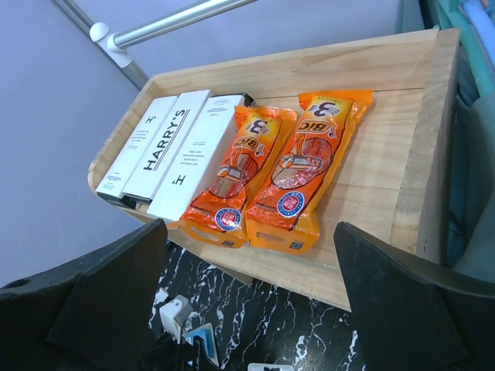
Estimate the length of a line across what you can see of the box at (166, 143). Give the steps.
Physical size ~ 16.8 cm
Edge pixels: (134, 199), (198, 90)
Apparent size = sqrt((198 - 134)**2 + (199 - 90)**2) = 126 px
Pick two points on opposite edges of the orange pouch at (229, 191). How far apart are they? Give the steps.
Physical size ~ 15.8 cm
Edge pixels: (208, 242), (265, 107)
Apparent size = sqrt((265 - 208)**2 + (242 - 107)**2) = 147 px
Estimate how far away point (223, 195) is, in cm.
29.4
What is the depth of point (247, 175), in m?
0.300
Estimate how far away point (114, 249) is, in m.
0.104
